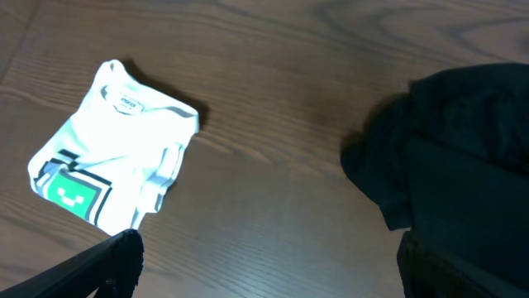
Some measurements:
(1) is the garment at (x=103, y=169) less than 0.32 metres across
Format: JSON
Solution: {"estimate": true}
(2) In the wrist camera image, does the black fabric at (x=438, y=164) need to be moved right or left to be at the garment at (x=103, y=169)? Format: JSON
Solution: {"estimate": "left"}
